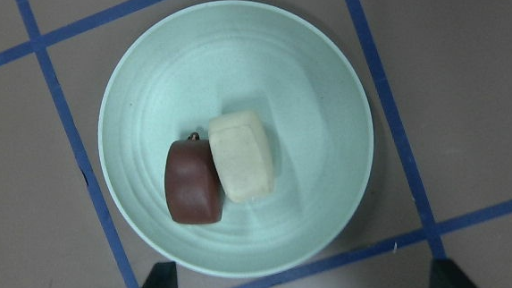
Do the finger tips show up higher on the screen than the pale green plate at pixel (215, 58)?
no

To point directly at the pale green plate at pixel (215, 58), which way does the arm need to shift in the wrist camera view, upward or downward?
up

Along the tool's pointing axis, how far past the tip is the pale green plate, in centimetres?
16.4

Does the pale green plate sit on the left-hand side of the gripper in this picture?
yes

